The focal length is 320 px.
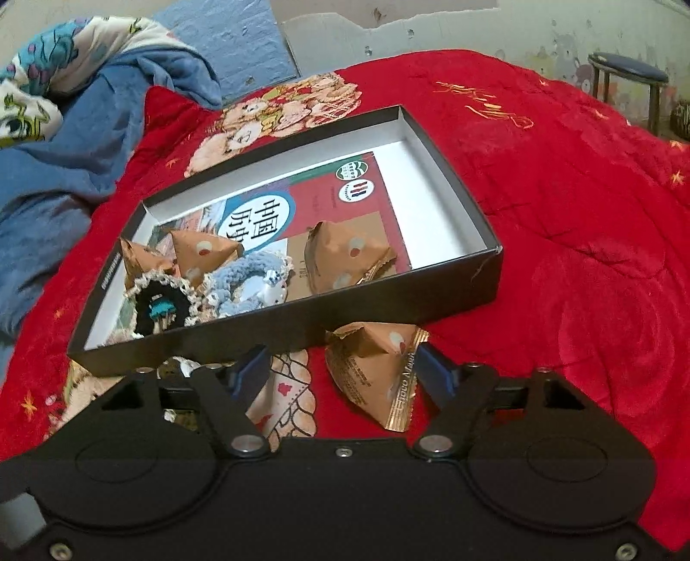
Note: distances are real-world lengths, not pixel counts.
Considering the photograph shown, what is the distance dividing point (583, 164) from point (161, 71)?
2.558ft

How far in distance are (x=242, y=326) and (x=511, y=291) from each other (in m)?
0.147

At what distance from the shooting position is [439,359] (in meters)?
0.107

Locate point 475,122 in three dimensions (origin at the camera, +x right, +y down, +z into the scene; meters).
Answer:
(0.138, -0.154, 0.289)

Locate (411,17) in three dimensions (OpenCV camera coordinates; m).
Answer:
(0.206, -0.762, 0.726)

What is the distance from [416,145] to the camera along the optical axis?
264 millimetres

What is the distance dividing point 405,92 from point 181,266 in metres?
0.376

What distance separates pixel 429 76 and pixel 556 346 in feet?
1.554

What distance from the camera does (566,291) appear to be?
0.148 meters

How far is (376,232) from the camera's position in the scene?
21.9 centimetres

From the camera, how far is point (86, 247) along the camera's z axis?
38.3 centimetres

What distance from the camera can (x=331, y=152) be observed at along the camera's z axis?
1.005 ft

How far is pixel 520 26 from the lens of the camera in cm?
72.7

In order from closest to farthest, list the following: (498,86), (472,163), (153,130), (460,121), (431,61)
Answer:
(472,163)
(460,121)
(498,86)
(431,61)
(153,130)

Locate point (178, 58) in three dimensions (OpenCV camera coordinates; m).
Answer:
(-0.390, -0.507, 0.566)

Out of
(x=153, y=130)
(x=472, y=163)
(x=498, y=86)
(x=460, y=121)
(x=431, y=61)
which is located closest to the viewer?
(x=472, y=163)

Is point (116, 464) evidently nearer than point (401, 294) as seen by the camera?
Yes

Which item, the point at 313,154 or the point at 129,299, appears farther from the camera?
the point at 313,154

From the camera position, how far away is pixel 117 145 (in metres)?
0.537

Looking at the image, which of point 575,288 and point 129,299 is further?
point 129,299

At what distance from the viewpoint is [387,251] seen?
19.8 cm

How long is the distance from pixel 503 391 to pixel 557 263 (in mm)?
122

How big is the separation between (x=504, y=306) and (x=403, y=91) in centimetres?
37.7
